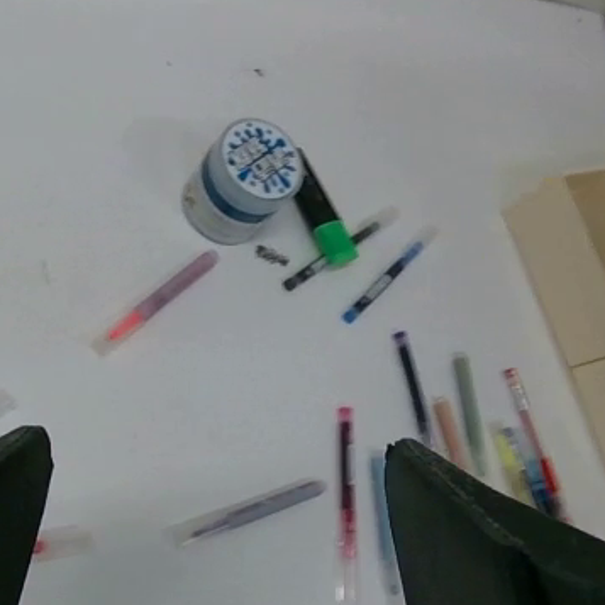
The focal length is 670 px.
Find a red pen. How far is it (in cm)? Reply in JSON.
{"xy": [348, 516], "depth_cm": 48.4}
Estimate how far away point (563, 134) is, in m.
0.725
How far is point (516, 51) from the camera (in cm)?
72.5
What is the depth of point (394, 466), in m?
0.138
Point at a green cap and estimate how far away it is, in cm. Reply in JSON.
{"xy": [333, 239], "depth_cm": 52.1}
